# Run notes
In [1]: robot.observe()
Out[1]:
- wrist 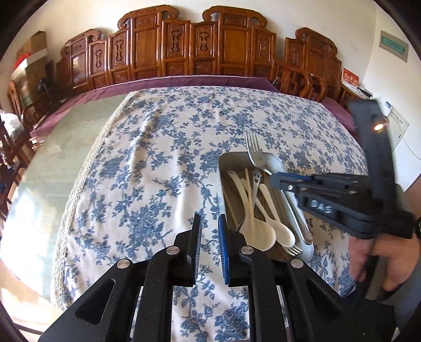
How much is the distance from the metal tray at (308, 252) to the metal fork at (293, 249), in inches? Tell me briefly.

Close to 1.0 inches.

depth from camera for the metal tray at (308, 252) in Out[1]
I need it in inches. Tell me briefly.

The depth is 7.5 inches.

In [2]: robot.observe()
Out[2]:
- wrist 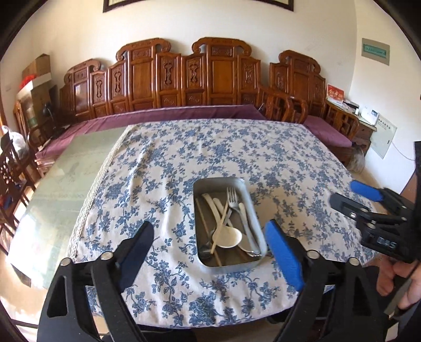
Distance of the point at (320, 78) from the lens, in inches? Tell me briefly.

46.3 inches.

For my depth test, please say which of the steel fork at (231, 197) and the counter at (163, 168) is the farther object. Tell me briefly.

The counter is farther.

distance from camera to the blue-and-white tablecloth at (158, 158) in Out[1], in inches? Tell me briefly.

Close to 13.6 inches.

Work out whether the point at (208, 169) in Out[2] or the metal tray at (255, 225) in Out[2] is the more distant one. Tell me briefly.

Probably the point at (208, 169) in Out[2].

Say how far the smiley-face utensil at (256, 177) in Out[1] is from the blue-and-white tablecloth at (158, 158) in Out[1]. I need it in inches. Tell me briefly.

Estimated: 8.4 inches.

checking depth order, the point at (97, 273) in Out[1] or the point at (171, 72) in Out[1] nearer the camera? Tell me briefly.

Pretty sure it's the point at (97, 273) in Out[1].

